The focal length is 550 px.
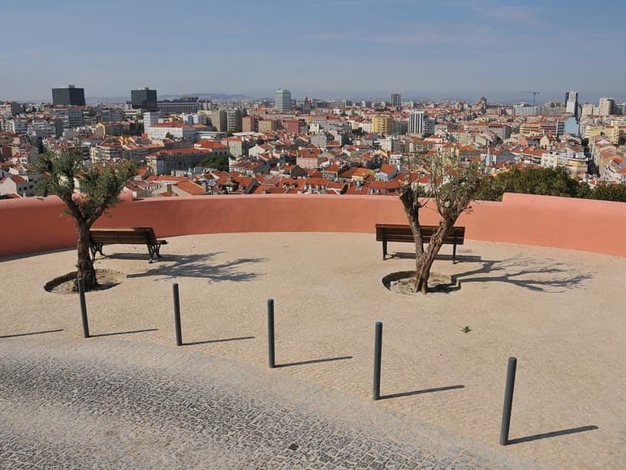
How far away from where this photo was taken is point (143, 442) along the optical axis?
4.14 meters

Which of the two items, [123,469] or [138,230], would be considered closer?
[123,469]

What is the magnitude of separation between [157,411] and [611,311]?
5.67m

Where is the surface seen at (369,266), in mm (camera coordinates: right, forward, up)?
(913, 8906, -503)

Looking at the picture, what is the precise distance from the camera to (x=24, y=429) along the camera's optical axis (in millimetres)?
4310

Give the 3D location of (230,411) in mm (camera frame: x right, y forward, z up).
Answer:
(-686, 4580, -1463)

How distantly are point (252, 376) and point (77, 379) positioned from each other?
1.62m

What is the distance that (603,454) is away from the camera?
13.4 feet

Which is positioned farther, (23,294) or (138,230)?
(138,230)

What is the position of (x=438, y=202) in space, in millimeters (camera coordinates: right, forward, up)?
(1773, 7866, 466)

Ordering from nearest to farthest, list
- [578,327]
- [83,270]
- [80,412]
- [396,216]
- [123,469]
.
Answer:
[123,469], [80,412], [578,327], [83,270], [396,216]

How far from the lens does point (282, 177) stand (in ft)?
258

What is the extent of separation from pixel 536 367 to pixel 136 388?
3827 millimetres

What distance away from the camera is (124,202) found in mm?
10261

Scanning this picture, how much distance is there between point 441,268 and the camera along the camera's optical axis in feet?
29.2

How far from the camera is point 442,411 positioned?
4.64 m

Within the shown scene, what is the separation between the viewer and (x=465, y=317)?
683 cm

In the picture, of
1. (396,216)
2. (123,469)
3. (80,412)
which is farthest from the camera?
(396,216)

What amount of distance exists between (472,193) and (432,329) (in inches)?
88.2

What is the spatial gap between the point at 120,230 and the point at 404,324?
5.11 meters

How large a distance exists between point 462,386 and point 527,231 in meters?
5.79

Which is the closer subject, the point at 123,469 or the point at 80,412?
the point at 123,469

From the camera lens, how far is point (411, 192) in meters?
8.11
